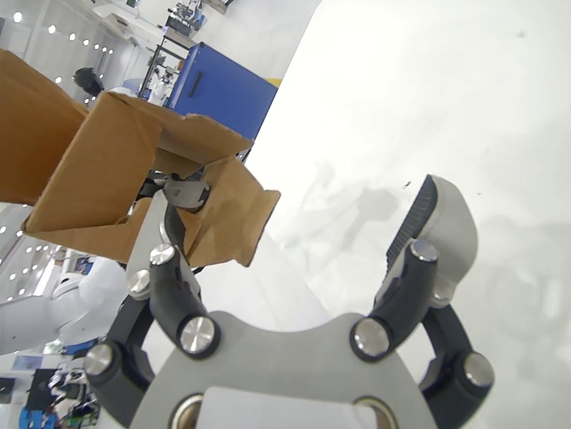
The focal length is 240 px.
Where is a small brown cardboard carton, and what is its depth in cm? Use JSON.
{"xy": [125, 137], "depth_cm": 13.3}
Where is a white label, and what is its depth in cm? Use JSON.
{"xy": [232, 417], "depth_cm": 4.3}
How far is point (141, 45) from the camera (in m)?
5.379
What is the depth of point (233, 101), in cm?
130.4
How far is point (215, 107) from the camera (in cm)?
126.1
